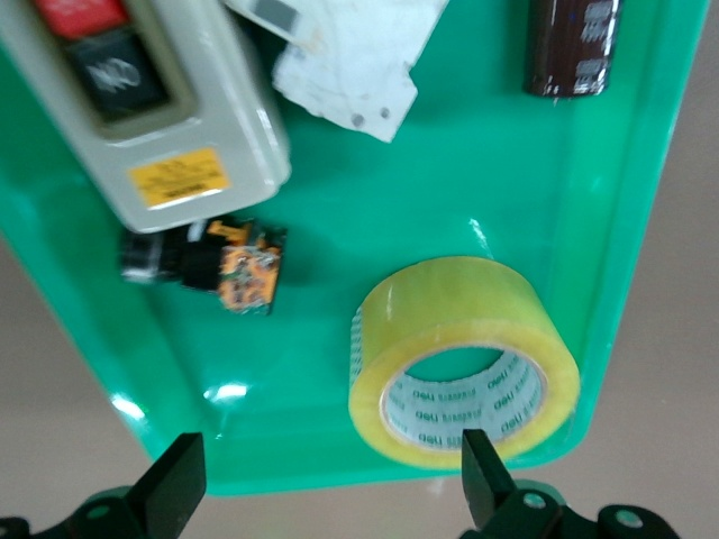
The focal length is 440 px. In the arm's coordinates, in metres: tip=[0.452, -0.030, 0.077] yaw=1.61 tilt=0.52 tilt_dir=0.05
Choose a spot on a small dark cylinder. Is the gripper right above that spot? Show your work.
Small dark cylinder: pixel (573, 46)
Going straight down, the gripper lands at: (341, 302)
Gap right in the picture ≈ 0.083 m
Gap up in the picture ≈ 0.124 m
Picture right, in the arm's axes = (cos(yaw), sin(yaw)) = (cos(1.61), sin(1.61)) = (-0.039, 0.999)
Picture up, in the arm's axes = (-sin(yaw), cos(yaw)) = (-0.999, -0.039)
Move = gap right × picture right + gap up × picture up = 0.083 × (-0.039, 0.999) + 0.124 × (-0.999, -0.039) = (-0.127, 0.078) m
New position = tip + move = (0.452, -0.030) + (-0.127, 0.078) = (0.325, 0.048) m
Distance to move = √((-0.127)² + 0.078²) = 0.149 m
Lined up (within 0.02 m)? 0.149 ≥ 0.02, so no
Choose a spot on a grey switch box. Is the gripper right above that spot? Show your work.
Grey switch box: pixel (147, 112)
Going straight down, the gripper lands at: (341, 302)
Gap right in the picture ≈ -0.051 m
Gap up in the picture ≈ 0.112 m
Picture right, in the arm's axes = (cos(yaw), sin(yaw)) = (cos(1.61), sin(1.61)) = (-0.039, 0.999)
Picture up, in the arm's axes = (-sin(yaw), cos(yaw)) = (-0.999, -0.039)
Move = gap right × picture right + gap up × picture up = -0.051 × (-0.039, 0.999) + 0.112 × (-0.999, -0.039) = (-0.110, -0.055) m
New position = tip + move = (0.452, -0.030) + (-0.110, -0.055) = (0.342, -0.085) m
Distance to move = √((-0.110)² + (-0.055)²) = 0.123 m
Lined up (within 0.02 m)? 0.123 ≥ 0.02, so no
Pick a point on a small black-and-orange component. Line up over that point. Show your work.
Small black-and-orange component: pixel (219, 264)
Going straight down, the gripper lands at: (341, 302)
Gap right in the picture ≈ -0.049 m
Gap up in the picture ≈ 0.043 m
Picture right, in the arm's axes = (cos(yaw), sin(yaw)) = (cos(1.61), sin(1.61)) = (-0.039, 0.999)
Picture up, in the arm's axes = (-sin(yaw), cos(yaw)) = (-0.999, -0.039)
Move = gap right × picture right + gap up × picture up = -0.049 × (-0.039, 0.999) + 0.043 × (-0.999, -0.039) = (-0.041, -0.051) m
New position = tip + move = (0.452, -0.030) + (-0.041, -0.051) = (0.411, -0.081) m
Distance to move = √((-0.041)² + (-0.051)²) = 0.065 m
Lined up to begin with (within 0.02 m)? 0.065 ≥ 0.02, so no
